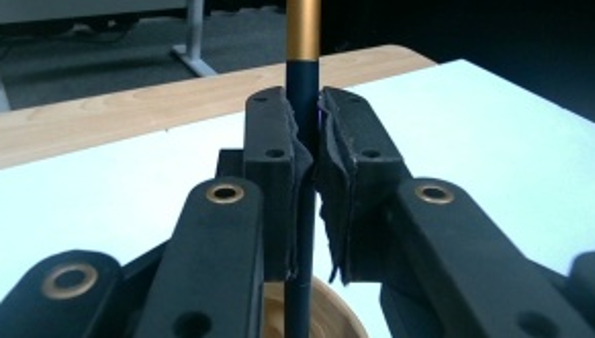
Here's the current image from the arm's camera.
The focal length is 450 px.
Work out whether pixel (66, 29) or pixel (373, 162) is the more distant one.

Pixel (66, 29)

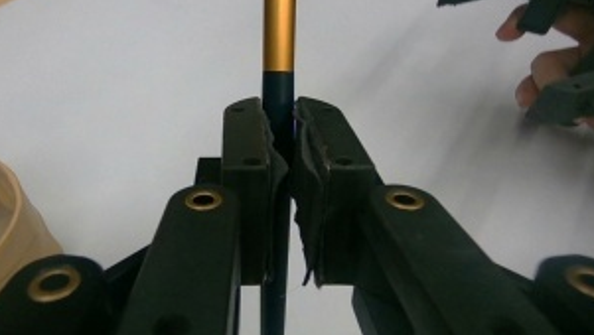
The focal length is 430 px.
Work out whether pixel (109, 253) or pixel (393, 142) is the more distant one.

Pixel (393, 142)

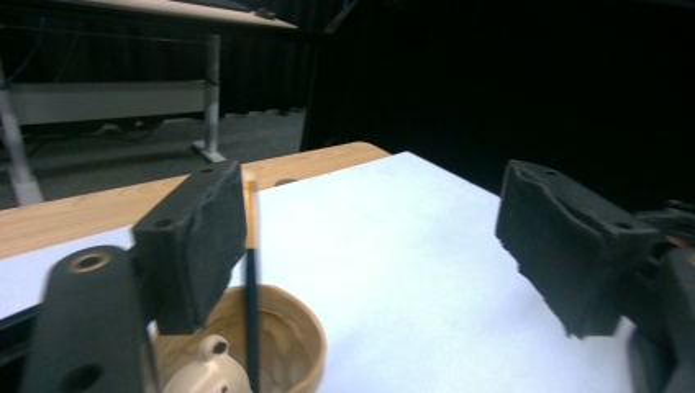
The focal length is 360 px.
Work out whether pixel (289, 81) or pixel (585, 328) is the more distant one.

Pixel (289, 81)

